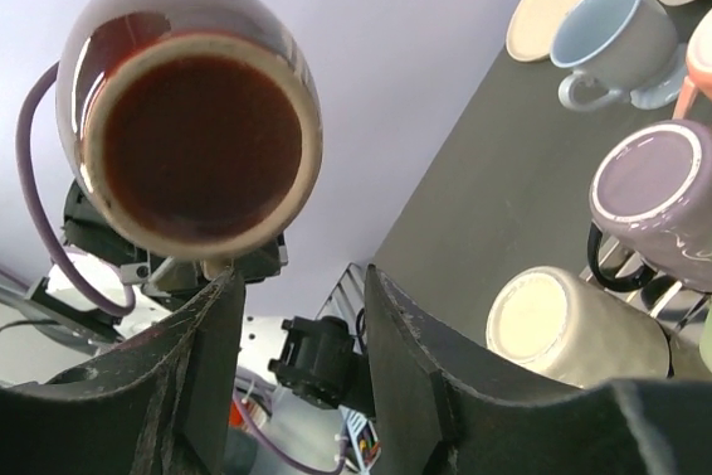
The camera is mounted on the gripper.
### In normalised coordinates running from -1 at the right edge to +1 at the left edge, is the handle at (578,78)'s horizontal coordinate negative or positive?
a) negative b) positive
a)

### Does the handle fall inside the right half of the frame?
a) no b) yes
b)

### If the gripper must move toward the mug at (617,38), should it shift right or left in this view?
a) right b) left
a)

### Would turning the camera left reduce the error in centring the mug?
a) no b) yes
a)

